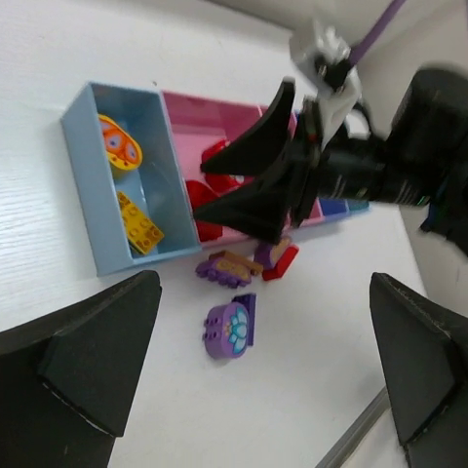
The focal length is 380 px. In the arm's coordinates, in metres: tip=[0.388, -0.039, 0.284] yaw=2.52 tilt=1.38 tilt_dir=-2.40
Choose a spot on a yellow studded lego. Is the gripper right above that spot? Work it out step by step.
Yellow studded lego: at (143, 234)
Going straight down, the gripper lands at: (41, 342)
Offset right in the image ~ 0.063 m
Offset up in the image ~ 0.113 m
Image right, in the arm's axes = (cos(yaw), sin(yaw)) = (cos(2.52), sin(2.52)) = (-0.813, 0.582)
Image up, in the arm's axes = (-sin(yaw), cos(yaw)) = (-0.582, -0.813)
Move = offset right * image right + offset up * image up = 0.063 * (-0.813, 0.582) + 0.113 * (-0.582, -0.813) = (-0.117, -0.055) m
New position = tip + move = (0.388, -0.039) + (-0.117, -0.055) = (0.271, -0.094) m
Length of the move = sqrt((-0.117)**2 + (-0.055)**2) = 0.129 m
Lined up (within 0.02 m)? 0.129 >= 0.02, so no
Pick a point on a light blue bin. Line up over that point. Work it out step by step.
Light blue bin: at (154, 185)
Going straight down, the gripper lands at: (41, 342)
Offset right in the image ~ 0.064 m
Offset up in the image ~ 0.168 m
Image right, in the arm's axes = (cos(yaw), sin(yaw)) = (cos(2.52), sin(2.52)) = (-0.813, 0.582)
Image up, in the arm's axes = (-sin(yaw), cos(yaw)) = (-0.582, -0.813)
Move = offset right * image right + offset up * image up = 0.064 * (-0.813, 0.582) + 0.168 * (-0.582, -0.813) = (-0.150, -0.099) m
New position = tip + move = (0.388, -0.039) + (-0.150, -0.099) = (0.238, -0.138) m
Length of the move = sqrt((-0.150)**2 + (-0.099)**2) = 0.180 m
Lined up before moving (within 0.02 m)? 0.180 >= 0.02, so no
